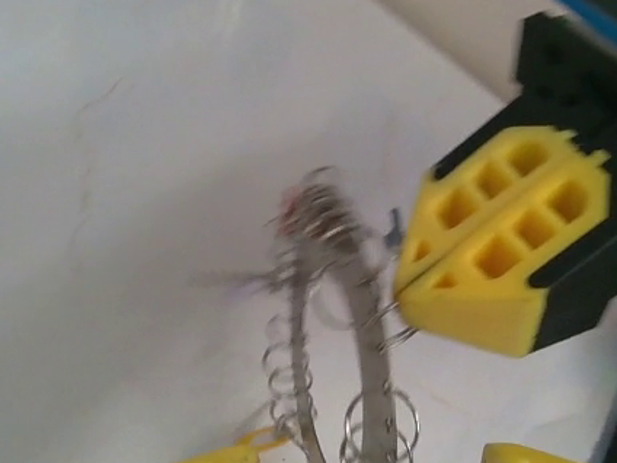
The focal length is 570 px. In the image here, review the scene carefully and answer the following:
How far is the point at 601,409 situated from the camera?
1.462ft

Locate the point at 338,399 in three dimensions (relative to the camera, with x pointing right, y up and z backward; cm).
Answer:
(2.0, -11.2, -37.5)

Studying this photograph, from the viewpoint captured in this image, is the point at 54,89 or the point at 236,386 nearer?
the point at 236,386

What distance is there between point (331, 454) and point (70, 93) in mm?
340

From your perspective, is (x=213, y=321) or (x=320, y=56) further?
(x=320, y=56)

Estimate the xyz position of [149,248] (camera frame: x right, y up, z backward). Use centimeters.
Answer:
(-10.8, -1.2, -40.4)

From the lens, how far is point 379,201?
1.694 ft

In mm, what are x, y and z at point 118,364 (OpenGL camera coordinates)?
(-111, -79, -344)

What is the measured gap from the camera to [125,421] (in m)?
0.324

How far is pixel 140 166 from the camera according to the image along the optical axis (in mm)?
448

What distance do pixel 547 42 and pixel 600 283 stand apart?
7.6 centimetres

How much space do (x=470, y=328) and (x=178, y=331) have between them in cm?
25.7

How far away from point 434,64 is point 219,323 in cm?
48.4

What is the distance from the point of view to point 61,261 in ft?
1.234

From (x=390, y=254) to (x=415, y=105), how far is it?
23.3 cm

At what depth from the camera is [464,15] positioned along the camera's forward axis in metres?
0.734

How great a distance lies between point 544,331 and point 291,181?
1.180ft

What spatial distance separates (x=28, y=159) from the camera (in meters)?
0.419

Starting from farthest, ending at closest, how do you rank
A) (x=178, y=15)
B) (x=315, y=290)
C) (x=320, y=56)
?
(x=320, y=56) → (x=178, y=15) → (x=315, y=290)

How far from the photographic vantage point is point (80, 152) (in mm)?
438

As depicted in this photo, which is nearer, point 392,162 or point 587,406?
point 587,406

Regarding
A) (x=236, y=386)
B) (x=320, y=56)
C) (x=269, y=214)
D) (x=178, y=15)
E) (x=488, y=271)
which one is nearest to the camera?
(x=488, y=271)

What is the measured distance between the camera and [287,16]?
0.664 meters
